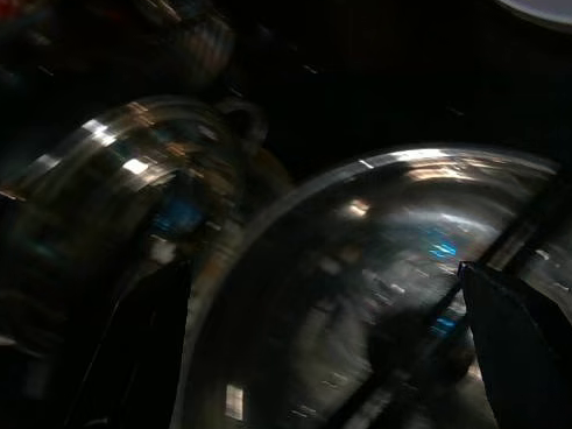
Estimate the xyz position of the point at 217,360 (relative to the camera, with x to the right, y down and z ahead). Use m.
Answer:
(-0.029, 0.061, 0.201)

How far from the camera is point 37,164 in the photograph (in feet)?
1.010

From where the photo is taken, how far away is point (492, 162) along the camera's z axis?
17.3 centimetres

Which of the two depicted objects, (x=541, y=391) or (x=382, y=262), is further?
(x=382, y=262)

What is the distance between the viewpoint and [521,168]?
0.166 meters

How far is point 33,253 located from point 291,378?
0.196 m

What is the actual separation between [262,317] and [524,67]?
221 millimetres

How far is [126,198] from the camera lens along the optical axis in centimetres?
31.0

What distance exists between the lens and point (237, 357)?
204 millimetres

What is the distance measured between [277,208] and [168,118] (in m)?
0.135

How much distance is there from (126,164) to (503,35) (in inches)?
10.36

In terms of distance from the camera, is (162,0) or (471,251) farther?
(162,0)

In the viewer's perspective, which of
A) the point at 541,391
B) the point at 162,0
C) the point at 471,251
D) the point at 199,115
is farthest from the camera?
the point at 162,0

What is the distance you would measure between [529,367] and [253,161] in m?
0.208

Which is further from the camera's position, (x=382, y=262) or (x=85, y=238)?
(x=85, y=238)

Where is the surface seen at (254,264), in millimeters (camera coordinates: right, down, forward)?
(-14, 21, 205)

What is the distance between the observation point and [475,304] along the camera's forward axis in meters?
0.102

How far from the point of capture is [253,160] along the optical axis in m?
0.271

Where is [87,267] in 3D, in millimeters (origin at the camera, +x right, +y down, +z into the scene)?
(-127, 33, 300)

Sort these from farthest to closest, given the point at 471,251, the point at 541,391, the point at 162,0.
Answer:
the point at 162,0 > the point at 471,251 > the point at 541,391

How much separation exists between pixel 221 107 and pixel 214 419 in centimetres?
17.8

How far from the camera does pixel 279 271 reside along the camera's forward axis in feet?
0.682

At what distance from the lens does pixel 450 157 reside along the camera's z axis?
183 millimetres
